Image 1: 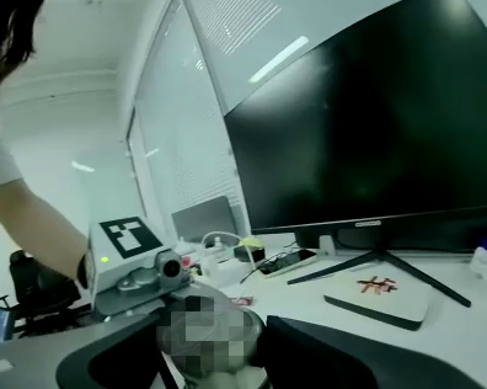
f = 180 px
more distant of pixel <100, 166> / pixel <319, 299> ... pixel <100, 166>
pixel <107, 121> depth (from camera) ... 2.362 m
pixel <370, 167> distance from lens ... 0.294 m
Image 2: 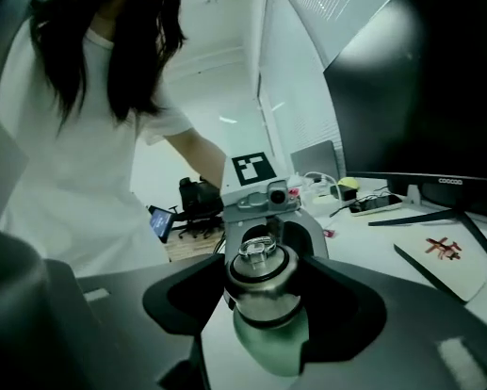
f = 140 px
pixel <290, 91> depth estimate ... 0.936 m
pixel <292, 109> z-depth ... 1.027 m
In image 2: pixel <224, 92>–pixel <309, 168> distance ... 2.641 m
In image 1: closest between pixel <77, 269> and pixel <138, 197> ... pixel <77, 269>
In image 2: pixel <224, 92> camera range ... 2.545 m
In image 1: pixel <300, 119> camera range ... 0.378 m
